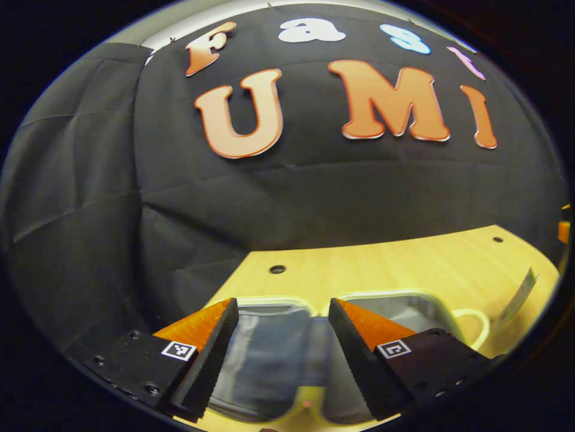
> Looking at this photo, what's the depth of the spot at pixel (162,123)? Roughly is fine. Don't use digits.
Five hundred fifty-four millimetres.
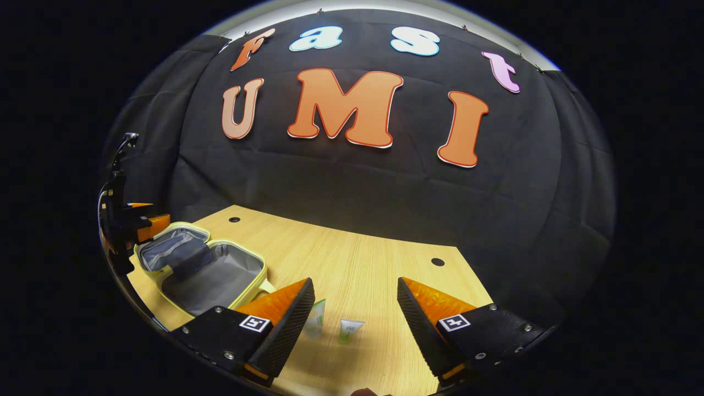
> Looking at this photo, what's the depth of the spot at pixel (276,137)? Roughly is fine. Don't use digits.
Five hundred thirty-nine millimetres.
